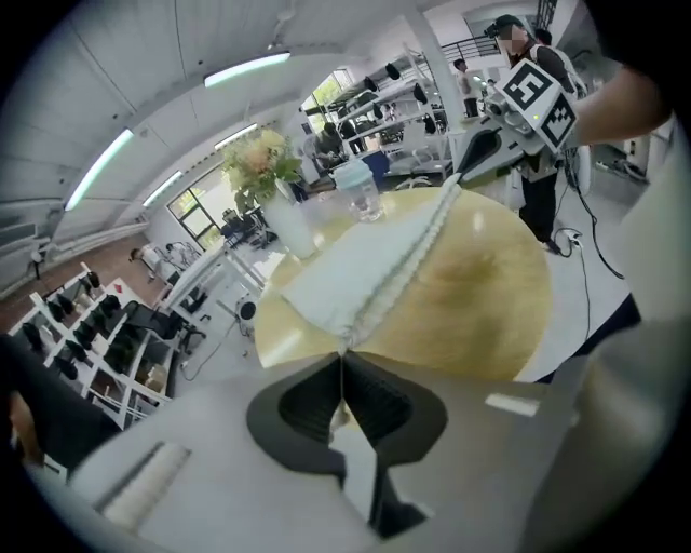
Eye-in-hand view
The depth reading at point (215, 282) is 1130 millimeters.
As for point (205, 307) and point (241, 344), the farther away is point (241, 344).
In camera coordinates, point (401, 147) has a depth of 2133 millimeters.
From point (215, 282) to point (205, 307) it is 221 millimeters.
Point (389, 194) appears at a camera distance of 484 millimeters.
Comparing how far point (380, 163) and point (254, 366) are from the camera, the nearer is point (254, 366).
